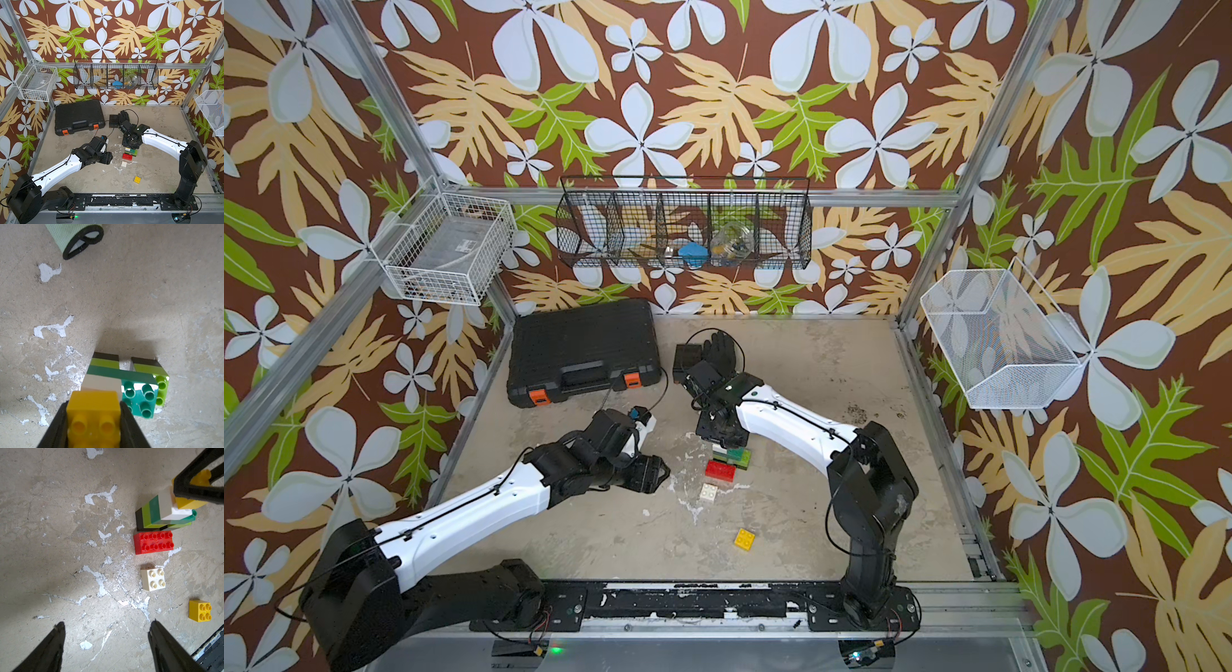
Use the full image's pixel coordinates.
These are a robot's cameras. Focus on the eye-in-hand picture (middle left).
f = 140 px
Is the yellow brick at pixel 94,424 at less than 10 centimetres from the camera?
Yes
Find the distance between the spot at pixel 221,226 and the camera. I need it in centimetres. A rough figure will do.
15 centimetres
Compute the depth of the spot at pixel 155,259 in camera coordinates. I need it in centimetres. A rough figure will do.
16 centimetres
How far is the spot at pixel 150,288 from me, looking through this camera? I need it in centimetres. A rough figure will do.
16 centimetres
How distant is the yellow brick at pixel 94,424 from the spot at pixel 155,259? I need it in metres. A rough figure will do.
0.16 metres
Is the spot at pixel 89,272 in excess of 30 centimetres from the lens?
No
